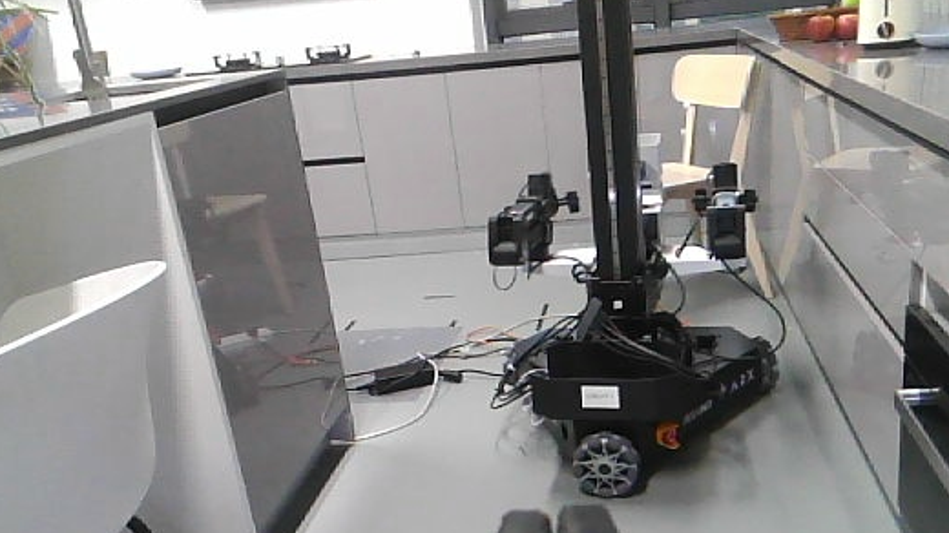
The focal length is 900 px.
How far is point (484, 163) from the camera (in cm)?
403.3
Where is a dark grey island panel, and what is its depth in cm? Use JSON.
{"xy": [247, 294], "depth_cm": 178.4}
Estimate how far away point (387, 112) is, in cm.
398.8
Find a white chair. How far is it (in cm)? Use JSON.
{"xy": [62, 440], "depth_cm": 95.7}
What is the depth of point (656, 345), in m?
2.10
